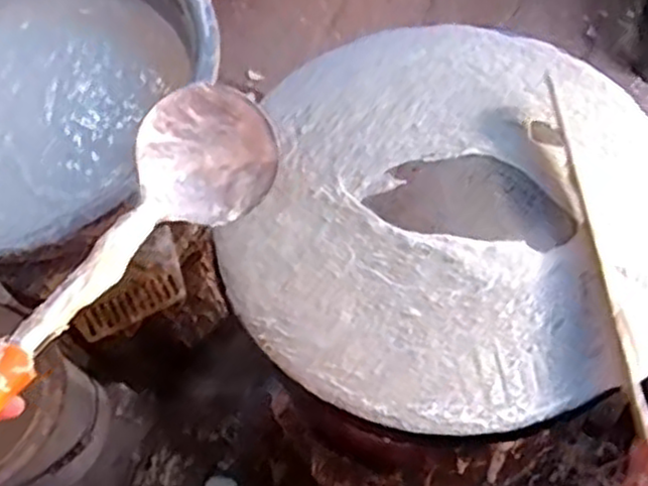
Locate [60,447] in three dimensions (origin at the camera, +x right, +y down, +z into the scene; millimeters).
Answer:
(-361, 282, 1031)

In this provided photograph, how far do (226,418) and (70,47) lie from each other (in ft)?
2.276

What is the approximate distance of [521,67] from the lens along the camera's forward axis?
2.170 feet

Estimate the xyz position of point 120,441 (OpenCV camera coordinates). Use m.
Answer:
(-0.351, 0.344, 1.287)

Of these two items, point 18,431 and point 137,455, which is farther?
point 137,455

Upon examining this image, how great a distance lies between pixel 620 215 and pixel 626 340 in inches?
4.92

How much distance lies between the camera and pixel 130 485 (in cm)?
135.1

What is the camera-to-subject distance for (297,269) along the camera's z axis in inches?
22.72

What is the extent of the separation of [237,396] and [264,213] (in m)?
0.839

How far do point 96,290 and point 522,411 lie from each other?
0.299 m

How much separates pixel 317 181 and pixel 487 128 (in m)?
0.150

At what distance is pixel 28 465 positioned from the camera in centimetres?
98.0

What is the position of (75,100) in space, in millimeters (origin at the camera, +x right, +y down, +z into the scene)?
(-315, -180, 987)

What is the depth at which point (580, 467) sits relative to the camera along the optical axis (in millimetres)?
831

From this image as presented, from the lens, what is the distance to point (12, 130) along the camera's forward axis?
0.971m

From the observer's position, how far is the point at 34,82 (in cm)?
100.0

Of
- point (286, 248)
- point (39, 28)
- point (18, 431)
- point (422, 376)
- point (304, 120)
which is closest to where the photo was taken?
point (422, 376)

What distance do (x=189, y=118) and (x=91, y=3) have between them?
0.596 m

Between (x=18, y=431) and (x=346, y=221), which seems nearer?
(x=346, y=221)

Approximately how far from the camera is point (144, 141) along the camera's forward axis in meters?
0.522

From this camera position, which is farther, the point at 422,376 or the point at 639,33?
the point at 639,33

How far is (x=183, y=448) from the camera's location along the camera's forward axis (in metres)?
1.363

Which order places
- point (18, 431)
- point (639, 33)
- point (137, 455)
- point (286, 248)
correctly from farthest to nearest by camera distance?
point (639, 33)
point (137, 455)
point (18, 431)
point (286, 248)
